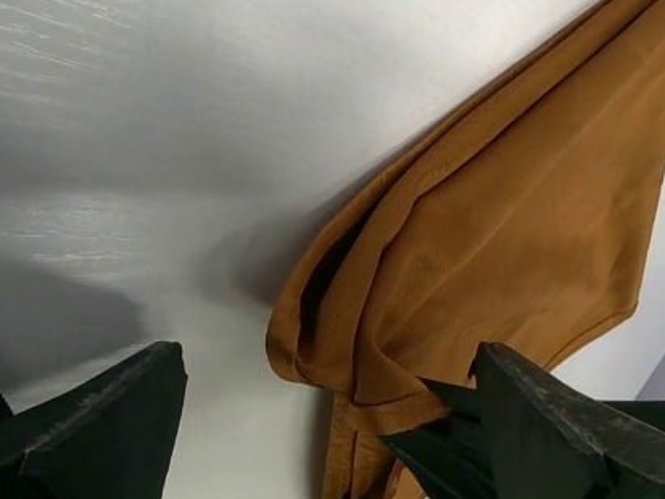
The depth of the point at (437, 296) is 221 mm.
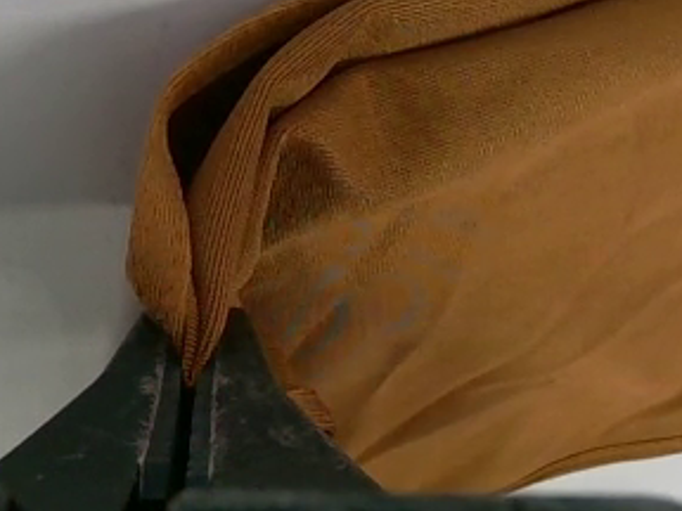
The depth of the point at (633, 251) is 240 mm.
